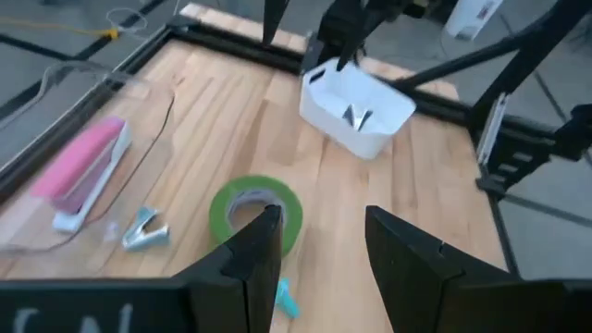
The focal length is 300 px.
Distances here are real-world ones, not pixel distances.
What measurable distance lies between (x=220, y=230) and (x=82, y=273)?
0.534ft

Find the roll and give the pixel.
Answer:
(256,212)

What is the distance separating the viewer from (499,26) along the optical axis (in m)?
3.906

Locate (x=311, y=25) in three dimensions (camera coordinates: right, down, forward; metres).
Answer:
(0.121, -1.357, 2.811)

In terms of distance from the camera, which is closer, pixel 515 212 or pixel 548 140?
pixel 548 140

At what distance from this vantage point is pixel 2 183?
37.1 cm

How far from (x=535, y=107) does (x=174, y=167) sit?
10.853ft

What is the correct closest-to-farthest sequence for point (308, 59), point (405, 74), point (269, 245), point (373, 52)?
point (269, 245) → point (308, 59) → point (405, 74) → point (373, 52)

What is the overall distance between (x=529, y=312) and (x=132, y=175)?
1.571 feet

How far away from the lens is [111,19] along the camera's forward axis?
7.185 ft

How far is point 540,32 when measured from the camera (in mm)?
538

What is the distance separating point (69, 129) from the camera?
451 millimetres

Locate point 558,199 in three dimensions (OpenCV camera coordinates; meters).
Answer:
(1.781, 0.206, 2.030)

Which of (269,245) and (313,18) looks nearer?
(269,245)

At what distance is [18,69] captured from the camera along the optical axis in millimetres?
1691

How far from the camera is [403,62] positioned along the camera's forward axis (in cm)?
281.7

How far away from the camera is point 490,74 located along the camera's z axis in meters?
2.956

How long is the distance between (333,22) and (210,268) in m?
0.604
